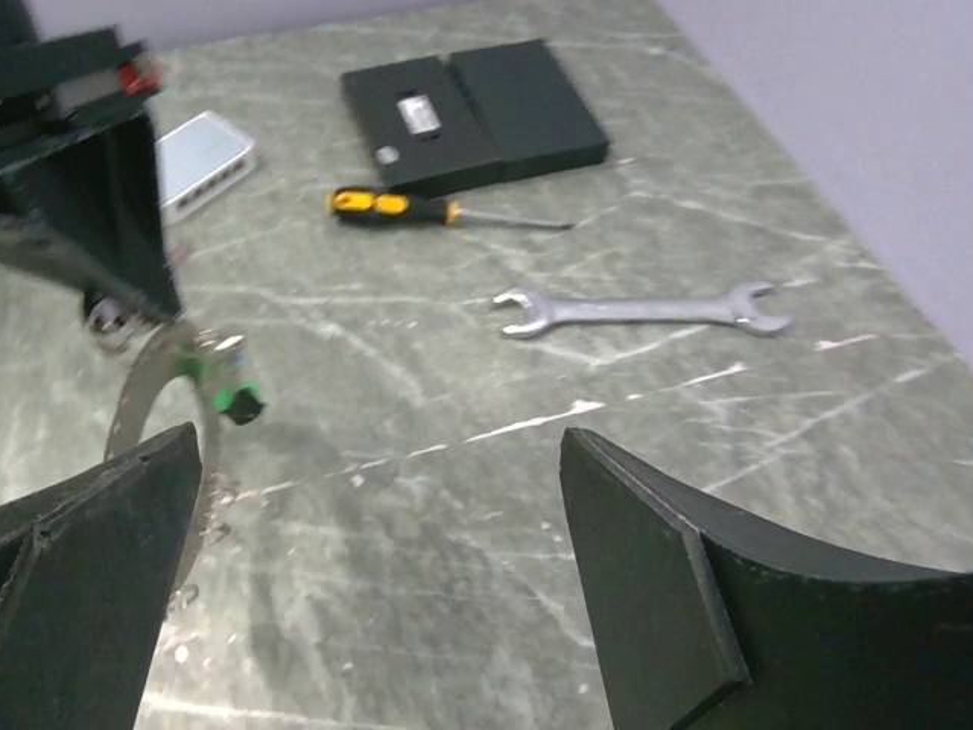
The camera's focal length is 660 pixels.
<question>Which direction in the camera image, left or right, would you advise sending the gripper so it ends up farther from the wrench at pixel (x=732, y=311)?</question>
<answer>left</answer>
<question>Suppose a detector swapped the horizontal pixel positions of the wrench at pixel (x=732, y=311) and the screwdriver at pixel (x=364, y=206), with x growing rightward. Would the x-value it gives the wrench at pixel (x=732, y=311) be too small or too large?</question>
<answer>too small</answer>
